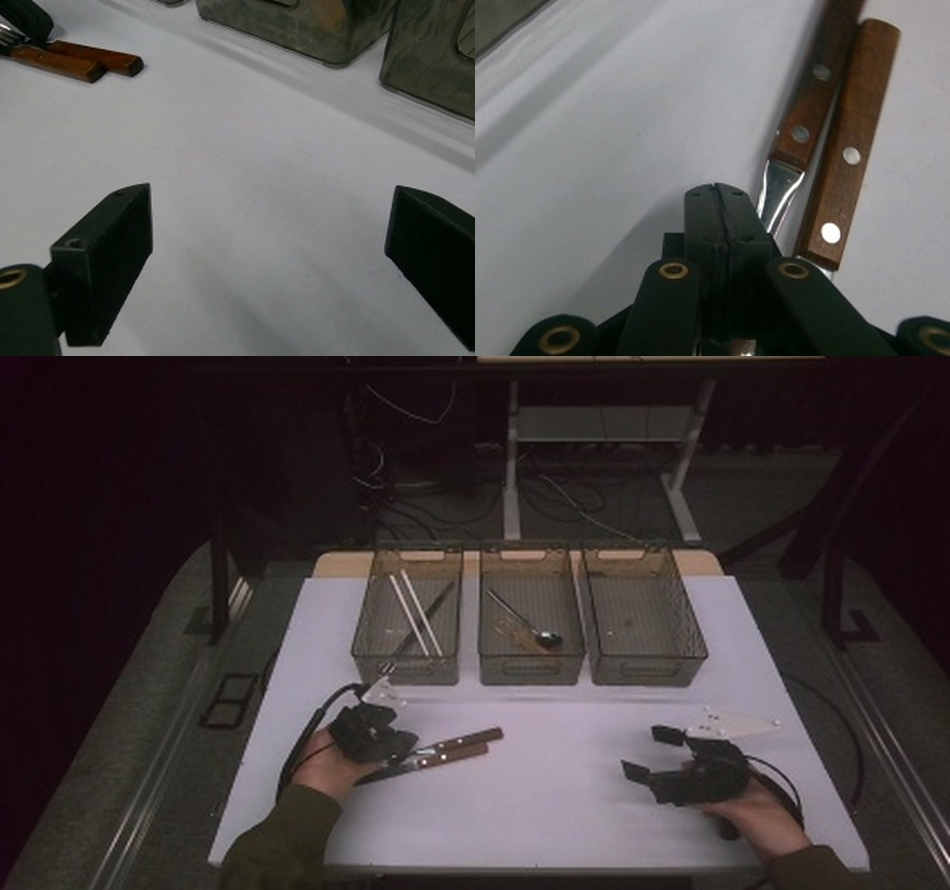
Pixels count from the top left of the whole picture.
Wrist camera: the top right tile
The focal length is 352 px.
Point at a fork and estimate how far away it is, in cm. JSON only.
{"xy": [780, 191], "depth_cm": 11.9}
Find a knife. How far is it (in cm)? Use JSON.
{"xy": [844, 191], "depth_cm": 11.2}
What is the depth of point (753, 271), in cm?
7.7
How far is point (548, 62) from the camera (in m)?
0.130
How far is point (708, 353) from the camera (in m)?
0.084
